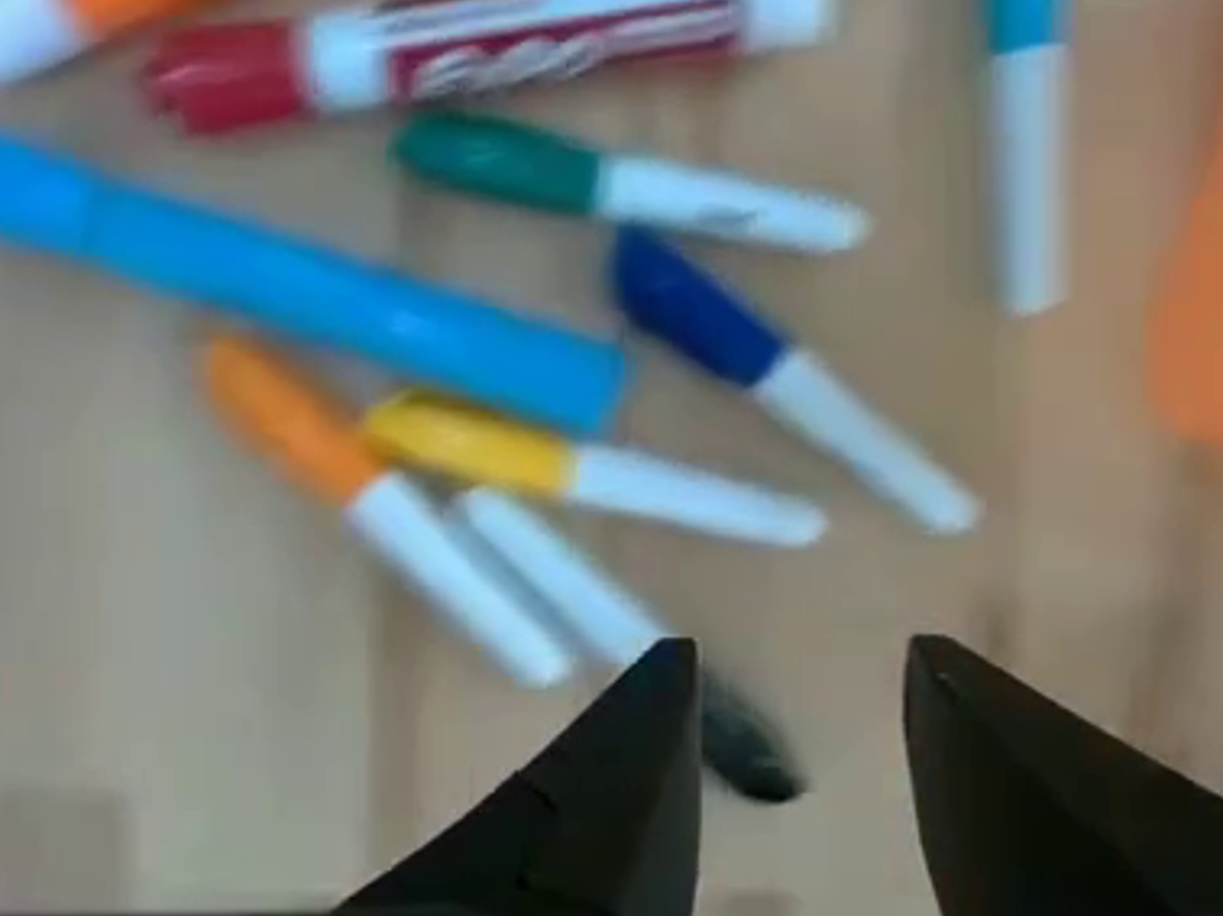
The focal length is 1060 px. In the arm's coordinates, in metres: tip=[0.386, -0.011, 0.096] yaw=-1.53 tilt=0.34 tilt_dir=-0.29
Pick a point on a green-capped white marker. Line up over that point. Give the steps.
Green-capped white marker: pixel (516, 163)
Spot straight below the gripper: (718, 591)
Offset right in the image ~ -0.039 m
Offset up in the image ~ 0.080 m
Image right, in the arm's axes = (cos(yaw), sin(yaw)) = (cos(-1.53), sin(-1.53)) = (0.041, -0.999)
Image up, in the arm's axes = (-sin(yaw), cos(yaw)) = (0.999, 0.041)
Move = offset right * image right + offset up * image up = -0.039 * (0.041, -0.999) + 0.080 * (0.999, 0.041) = (0.078, 0.042) m
New position = tip + move = (0.386, -0.011) + (0.078, 0.042) = (0.464, 0.031) m
Distance to move = sqrt(0.078**2 + 0.042**2) = 0.089 m
Lined up to begin with (within 0.02 m)? 0.089 >= 0.02, so no
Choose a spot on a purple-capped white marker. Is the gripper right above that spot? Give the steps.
Purple-capped white marker: pixel (674, 299)
Spot straight below the gripper: (718, 591)
Offset right in the image ~ -0.010 m
Offset up in the image ~ 0.056 m
Image right, in the arm's axes = (cos(yaw), sin(yaw)) = (cos(-1.53), sin(-1.53)) = (0.041, -0.999)
Image up, in the arm's axes = (-sin(yaw), cos(yaw)) = (0.999, 0.041)
Move = offset right * image right + offset up * image up = -0.010 * (0.041, -0.999) + 0.056 * (0.999, 0.041) = (0.056, 0.012) m
New position = tip + move = (0.386, -0.011) + (0.056, 0.012) = (0.442, 0.001) m
Distance to move = sqrt(0.056**2 + 0.012**2) = 0.057 m
Lined up (within 0.02 m)? 0.057 >= 0.02, so no
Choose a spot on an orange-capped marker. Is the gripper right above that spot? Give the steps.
Orange-capped marker: pixel (279, 412)
Spot straight below the gripper: (718, 591)
Offset right in the image ~ -0.080 m
Offset up in the image ~ 0.034 m
Image right, in the arm's axes = (cos(yaw), sin(yaw)) = (cos(-1.53), sin(-1.53)) = (0.041, -0.999)
Image up, in the arm's axes = (-sin(yaw), cos(yaw)) = (0.999, 0.041)
Move = offset right * image right + offset up * image up = -0.080 * (0.041, -0.999) + 0.034 * (0.999, 0.041) = (0.031, 0.081) m
New position = tip + move = (0.386, -0.011) + (0.031, 0.081) = (0.417, 0.070) m
Distance to move = sqrt(0.031**2 + 0.081**2) = 0.087 m
Lined up (within 0.02 m)? 0.087 >= 0.02, so no
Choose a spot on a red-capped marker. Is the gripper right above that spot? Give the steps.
Red-capped marker: pixel (739, 1)
Spot straight below the gripper: (718, 591)
Offset right in the image ~ 0.001 m
Offset up in the image ~ 0.108 m
Image right, in the arm's axes = (cos(yaw), sin(yaw)) = (cos(-1.53), sin(-1.53)) = (0.041, -0.999)
Image up, in the arm's axes = (-sin(yaw), cos(yaw)) = (0.999, 0.041)
Move = offset right * image right + offset up * image up = 0.001 * (0.041, -0.999) + 0.108 * (0.999, 0.041) = (0.108, 0.003) m
New position = tip + move = (0.386, -0.011) + (0.108, 0.003) = (0.494, -0.008) m
Distance to move = sqrt(0.108**2 + 0.003**2) = 0.108 m
Lined up (within 0.02 m)? 0.108 >= 0.02, so no
